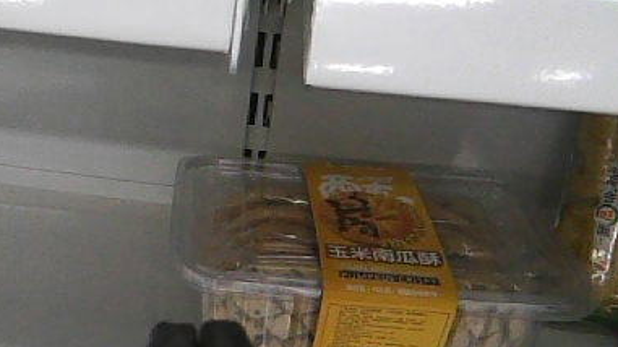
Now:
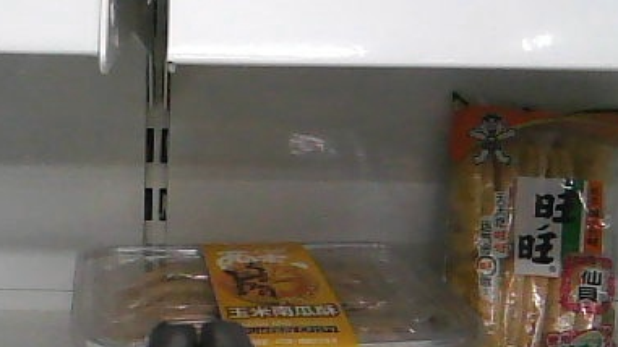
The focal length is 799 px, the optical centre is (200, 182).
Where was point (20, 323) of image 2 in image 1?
[117, 214]
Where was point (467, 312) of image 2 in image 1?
[577, 268]
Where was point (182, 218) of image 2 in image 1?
[286, 125]
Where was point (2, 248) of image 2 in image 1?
[104, 139]
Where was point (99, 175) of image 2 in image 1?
[205, 77]
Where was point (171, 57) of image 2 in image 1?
[309, 78]
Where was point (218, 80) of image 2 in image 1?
out of view
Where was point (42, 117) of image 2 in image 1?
hidden
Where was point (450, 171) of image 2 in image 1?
hidden
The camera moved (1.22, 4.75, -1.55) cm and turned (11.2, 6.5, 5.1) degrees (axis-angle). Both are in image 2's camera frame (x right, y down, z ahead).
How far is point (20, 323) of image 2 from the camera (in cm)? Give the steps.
In image 1: (117, 214)
Lens distortion: small
Corrected for the turn = (117, 214) rotated by (-11.2, -6.5, -5.1) degrees = (30, 388)
Parallax in y = 388 − 323 = 65 px
Pixels from centre = 388 − 182 = 206 px
Depth = (focal length × move down − pixels from centre × move ahead) / parallax = (799 × 4.75 − 206 × (-1.55)) / 65 = (3795.25 − (-319.3)) / 65 = 4114.55 / 65 = 63.3 cm
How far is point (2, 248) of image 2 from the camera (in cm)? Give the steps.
In image 1: (104, 139)
Lens distortion: small
Corrected for the turn = (104, 139) rotated by (-11.2, -6.5, -5.1) degrees = (12, 310)
Parallax in y = 310 − 248 = 62 px
Pixels from centre = 310 − 182 = 128 px
Depth = (focal length × move down − pixels from centre × move ahead) / parallax = (799 × 4.75 − 128 × (-1.55)) / 62 = (3795.25 − (-198.4)) / 62 = 3993.65 / 62 = 64.4 cm
